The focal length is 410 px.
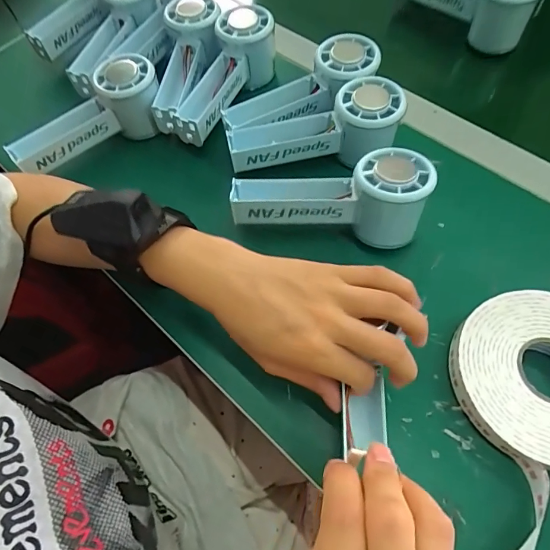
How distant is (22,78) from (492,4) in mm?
529

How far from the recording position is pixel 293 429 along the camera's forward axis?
28.3 centimetres

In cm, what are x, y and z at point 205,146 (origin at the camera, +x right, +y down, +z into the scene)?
(-6.7, -12.3, 38.9)

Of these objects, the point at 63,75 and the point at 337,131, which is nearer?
the point at 337,131

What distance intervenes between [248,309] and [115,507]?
0.15m

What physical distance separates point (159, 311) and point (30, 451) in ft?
0.42

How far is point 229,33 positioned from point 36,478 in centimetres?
39.0

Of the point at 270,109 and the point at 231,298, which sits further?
the point at 270,109

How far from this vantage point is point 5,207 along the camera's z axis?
29.4cm

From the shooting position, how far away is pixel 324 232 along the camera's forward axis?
35.5cm

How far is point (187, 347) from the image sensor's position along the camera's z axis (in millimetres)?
310

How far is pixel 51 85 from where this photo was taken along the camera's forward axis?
47.5 cm

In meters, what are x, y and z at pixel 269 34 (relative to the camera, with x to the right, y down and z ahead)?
(-0.005, -0.239, 0.403)

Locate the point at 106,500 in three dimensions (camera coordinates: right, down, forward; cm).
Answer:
(-10.4, 13.9, 25.3)

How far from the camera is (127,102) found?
0.37 meters

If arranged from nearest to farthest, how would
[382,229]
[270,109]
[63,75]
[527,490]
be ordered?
[527,490] < [382,229] < [270,109] < [63,75]

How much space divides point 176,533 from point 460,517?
258 millimetres

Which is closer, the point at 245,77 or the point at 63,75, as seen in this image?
the point at 245,77

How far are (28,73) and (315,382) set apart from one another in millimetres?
494

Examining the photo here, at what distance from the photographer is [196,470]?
41.6cm

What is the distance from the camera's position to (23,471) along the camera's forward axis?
225 mm

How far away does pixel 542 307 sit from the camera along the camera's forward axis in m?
0.29

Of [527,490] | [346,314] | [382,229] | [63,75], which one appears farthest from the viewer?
[63,75]
